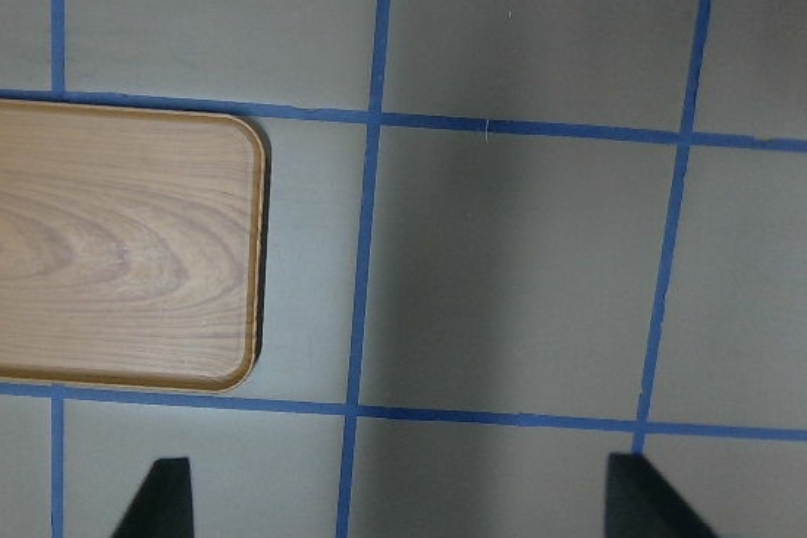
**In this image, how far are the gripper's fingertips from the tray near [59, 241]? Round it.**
17 inches

